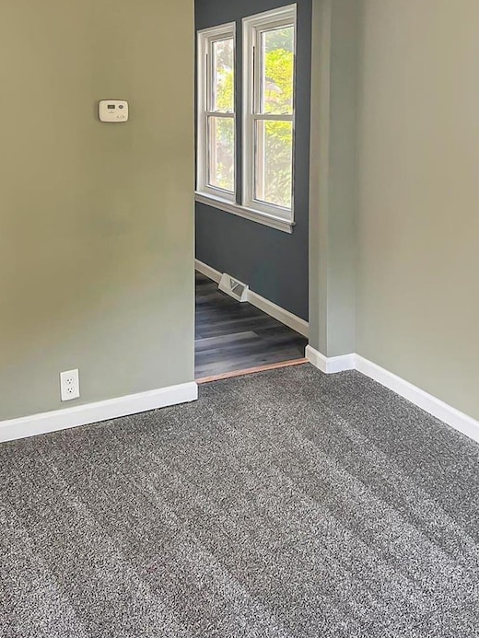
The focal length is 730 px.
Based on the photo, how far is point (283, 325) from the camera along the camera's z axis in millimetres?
4857

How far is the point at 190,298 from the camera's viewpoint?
11.7 ft

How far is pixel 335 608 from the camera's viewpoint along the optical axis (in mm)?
2225

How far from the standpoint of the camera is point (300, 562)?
96.0 inches

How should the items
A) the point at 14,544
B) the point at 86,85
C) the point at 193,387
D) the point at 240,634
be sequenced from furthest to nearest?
the point at 193,387
the point at 86,85
the point at 14,544
the point at 240,634

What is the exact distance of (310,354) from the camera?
4.17 meters

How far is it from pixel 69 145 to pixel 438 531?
2127mm

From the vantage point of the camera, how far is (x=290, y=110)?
472 cm

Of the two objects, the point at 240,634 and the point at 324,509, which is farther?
the point at 324,509

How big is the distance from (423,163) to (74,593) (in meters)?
2.35

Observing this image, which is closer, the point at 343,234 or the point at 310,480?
the point at 310,480

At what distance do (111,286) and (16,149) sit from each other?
74 cm

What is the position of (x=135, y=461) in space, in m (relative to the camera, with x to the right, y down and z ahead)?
(-0.44, 0.60, 3.09)

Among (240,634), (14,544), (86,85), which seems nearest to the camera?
(240,634)

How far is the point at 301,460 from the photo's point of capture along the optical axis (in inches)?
122

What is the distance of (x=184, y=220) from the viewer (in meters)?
3.46

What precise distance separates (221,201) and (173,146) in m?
2.37

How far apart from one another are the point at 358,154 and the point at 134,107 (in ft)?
4.11

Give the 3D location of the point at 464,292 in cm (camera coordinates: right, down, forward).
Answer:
(99, -12, 325)

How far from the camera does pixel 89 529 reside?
261 cm

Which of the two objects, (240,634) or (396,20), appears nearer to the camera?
(240,634)

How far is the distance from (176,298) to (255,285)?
1830 millimetres

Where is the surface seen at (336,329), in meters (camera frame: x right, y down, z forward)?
(0.53, 0.05, 4.02)
